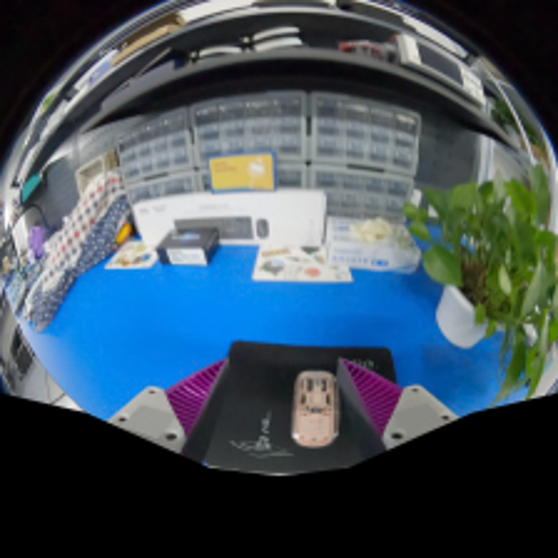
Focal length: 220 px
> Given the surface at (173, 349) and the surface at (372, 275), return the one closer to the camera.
The surface at (173, 349)
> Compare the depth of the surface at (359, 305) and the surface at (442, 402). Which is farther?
The surface at (359, 305)
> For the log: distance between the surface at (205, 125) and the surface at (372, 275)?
54.1 centimetres
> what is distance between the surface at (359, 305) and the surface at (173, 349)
34.6 centimetres
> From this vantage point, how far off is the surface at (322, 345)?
33.0 centimetres
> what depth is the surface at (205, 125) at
41.7 centimetres
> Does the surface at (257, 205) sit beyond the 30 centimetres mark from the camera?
Yes
